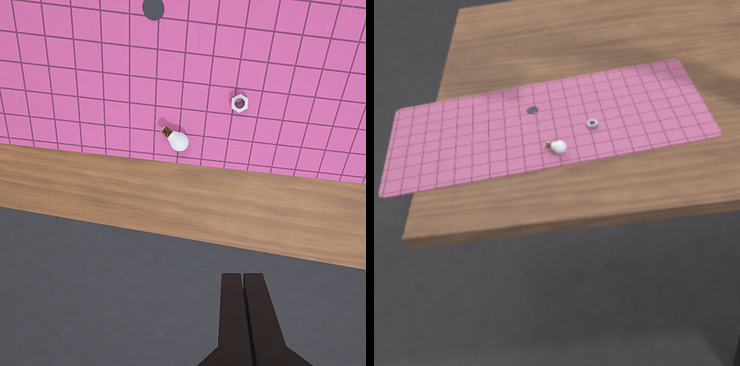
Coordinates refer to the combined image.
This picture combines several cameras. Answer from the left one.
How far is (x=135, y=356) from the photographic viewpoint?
200.2 cm

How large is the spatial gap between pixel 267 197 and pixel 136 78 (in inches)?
9.18

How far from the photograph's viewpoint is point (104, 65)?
343 mm

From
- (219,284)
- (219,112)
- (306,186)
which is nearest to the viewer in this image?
(219,112)

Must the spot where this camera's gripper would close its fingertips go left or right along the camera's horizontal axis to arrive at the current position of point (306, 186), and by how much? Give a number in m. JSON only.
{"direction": "right", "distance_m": 0.148}

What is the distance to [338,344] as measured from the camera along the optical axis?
180.4cm

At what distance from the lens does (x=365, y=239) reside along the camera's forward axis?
0.419 m

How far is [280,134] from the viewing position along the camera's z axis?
1.179ft

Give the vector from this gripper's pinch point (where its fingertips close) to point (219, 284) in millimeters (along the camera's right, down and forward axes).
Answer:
(188, 544, 1548)

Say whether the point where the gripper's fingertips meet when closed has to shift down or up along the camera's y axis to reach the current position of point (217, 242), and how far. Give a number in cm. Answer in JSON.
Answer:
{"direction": "down", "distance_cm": 4.9}

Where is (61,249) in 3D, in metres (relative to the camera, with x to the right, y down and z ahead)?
(-0.657, 0.365, 1.634)

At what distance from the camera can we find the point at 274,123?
35.4 cm

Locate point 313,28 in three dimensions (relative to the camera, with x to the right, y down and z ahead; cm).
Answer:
(14.1, -16.7, 30.5)

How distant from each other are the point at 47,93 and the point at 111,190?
0.146 metres

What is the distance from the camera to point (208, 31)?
1.039ft

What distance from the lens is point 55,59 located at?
346mm

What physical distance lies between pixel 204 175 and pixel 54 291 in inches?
67.77

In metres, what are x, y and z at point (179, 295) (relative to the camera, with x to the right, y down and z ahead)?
(-0.015, 0.662, 1.717)

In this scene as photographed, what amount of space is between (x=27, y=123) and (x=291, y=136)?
0.335 metres

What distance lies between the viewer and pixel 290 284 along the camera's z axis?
161.4cm

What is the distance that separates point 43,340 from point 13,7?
2201 millimetres

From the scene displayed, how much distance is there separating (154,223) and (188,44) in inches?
9.77

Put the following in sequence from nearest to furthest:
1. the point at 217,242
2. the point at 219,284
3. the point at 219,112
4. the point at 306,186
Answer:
the point at 219,112 < the point at 306,186 < the point at 217,242 < the point at 219,284

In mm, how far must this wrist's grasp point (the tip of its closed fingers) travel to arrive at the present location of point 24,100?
367

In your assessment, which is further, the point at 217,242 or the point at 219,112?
the point at 217,242
